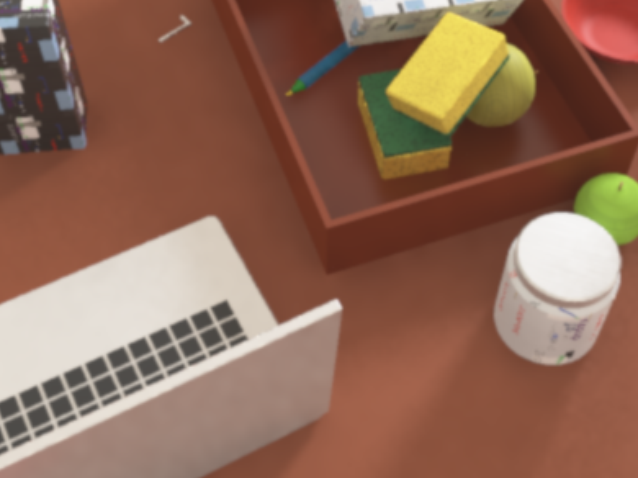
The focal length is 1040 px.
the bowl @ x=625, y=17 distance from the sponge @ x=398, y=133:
32.0 centimeters
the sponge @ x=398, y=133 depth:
96.5 centimeters
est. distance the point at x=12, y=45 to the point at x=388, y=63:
38.1 centimeters
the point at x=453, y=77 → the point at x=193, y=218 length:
27.1 centimeters
